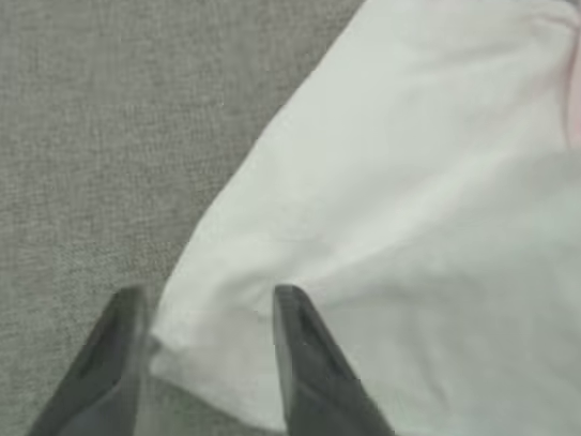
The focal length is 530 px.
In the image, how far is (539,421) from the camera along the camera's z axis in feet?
0.44

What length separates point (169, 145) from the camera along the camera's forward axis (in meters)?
0.14

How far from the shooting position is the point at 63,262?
0.13m

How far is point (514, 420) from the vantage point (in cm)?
13.3

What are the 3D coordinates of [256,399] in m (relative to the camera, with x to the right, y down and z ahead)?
(-0.008, 0.044, 0.124)

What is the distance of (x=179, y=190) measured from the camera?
0.444 ft

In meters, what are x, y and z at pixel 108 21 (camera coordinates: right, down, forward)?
(-0.053, -0.058, 0.151)

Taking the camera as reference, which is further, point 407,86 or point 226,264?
point 407,86

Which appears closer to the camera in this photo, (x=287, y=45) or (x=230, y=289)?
(x=230, y=289)

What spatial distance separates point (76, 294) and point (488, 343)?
10.2cm

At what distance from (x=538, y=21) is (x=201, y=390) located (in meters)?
0.14

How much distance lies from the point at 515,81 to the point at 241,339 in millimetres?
101

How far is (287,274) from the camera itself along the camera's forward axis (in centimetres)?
13.4

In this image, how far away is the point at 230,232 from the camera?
5.29 inches

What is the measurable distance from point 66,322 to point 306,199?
0.227 ft

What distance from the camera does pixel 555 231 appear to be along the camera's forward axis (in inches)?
5.43

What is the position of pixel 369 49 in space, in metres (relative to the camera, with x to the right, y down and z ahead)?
(0.021, -0.046, 0.155)

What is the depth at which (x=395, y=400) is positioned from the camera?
5.17 inches

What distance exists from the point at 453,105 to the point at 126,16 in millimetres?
94

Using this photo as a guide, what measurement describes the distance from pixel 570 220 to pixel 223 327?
87 millimetres
